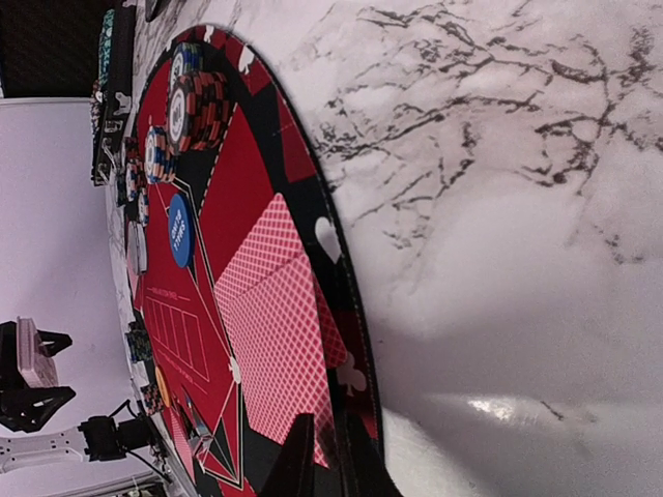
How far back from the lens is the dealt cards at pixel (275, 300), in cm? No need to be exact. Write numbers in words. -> thirteen centimetres
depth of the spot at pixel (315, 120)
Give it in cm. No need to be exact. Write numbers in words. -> eleven centimetres
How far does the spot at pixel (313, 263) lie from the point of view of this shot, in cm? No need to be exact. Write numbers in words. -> twelve centimetres
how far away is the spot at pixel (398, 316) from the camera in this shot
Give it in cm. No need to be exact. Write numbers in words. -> nine centimetres
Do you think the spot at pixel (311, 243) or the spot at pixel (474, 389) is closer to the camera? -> the spot at pixel (474, 389)
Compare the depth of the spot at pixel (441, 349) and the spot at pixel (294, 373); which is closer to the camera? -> the spot at pixel (441, 349)
